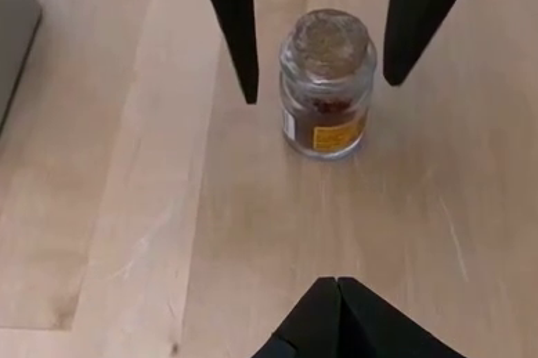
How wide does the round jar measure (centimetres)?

About 3.7 centimeters, judging by the image.

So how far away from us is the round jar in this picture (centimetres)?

Approximately 17.0 centimeters.

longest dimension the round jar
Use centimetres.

About 6.3 centimeters.

